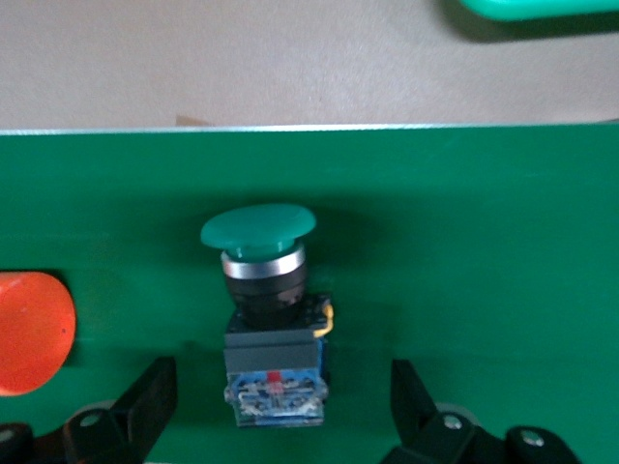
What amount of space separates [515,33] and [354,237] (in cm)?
14.1

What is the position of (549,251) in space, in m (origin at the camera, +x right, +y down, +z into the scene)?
(0.089, 0.007, 0.140)

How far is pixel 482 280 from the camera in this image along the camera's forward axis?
5.65 inches

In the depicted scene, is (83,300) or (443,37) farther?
(443,37)

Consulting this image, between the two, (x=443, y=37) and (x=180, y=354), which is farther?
(x=443, y=37)

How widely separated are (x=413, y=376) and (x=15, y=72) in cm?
25.9

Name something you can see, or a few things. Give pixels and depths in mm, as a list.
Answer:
- green-capped button (260, 320): 131 mm

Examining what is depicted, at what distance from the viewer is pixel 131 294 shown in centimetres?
15.4

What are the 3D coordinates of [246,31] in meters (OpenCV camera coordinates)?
(-0.035, -0.107, 0.196)

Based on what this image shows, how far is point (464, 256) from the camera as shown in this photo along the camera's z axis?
0.466 ft

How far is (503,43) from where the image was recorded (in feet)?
0.618

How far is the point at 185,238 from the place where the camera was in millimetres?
148

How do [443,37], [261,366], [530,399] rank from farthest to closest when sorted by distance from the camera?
[443,37], [530,399], [261,366]

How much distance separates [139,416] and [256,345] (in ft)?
0.139

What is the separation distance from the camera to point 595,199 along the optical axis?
13.4cm

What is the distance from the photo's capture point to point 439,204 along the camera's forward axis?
13.8 centimetres

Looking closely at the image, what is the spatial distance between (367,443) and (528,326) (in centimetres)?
8.4

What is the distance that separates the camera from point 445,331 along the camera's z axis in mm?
149
